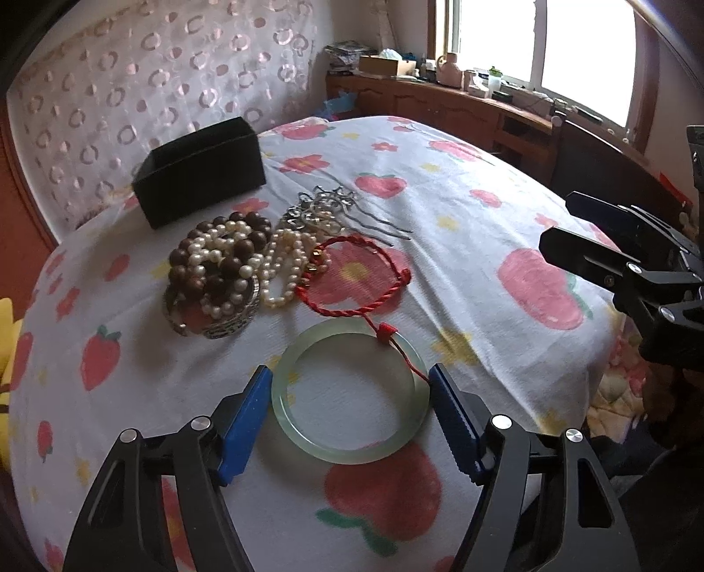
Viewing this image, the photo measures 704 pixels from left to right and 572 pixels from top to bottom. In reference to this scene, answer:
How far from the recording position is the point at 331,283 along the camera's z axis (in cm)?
15.9

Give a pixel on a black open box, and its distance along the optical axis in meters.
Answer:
(198,172), 0.194 meters

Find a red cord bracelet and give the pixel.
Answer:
(352, 282)

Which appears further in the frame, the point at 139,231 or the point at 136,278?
the point at 139,231

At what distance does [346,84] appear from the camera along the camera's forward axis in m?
1.540

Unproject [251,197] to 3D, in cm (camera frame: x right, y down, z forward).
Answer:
(-9.5, -9.6, 23.0)

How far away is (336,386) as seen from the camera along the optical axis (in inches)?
4.74

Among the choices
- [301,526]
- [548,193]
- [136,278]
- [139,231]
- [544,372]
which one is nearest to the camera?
[301,526]

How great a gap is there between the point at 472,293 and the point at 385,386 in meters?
0.080

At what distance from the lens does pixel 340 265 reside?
0.168m

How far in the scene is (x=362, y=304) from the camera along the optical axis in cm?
15.0

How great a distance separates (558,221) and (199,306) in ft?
1.063

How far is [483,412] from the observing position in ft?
0.254

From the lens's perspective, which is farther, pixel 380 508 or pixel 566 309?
pixel 566 309

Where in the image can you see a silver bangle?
(229,328)

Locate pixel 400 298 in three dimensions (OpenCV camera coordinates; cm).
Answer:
(2.7, 0.0, 15.2)

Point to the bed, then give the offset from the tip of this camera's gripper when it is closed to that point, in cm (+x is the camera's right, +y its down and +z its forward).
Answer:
(440,211), offset (7.4, -10.7, 7.7)

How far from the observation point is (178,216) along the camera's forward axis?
21.2 cm

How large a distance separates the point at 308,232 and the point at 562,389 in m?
0.191

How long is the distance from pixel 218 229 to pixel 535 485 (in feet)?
0.770

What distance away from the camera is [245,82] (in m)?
1.356

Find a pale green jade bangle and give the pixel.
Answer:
(308, 445)
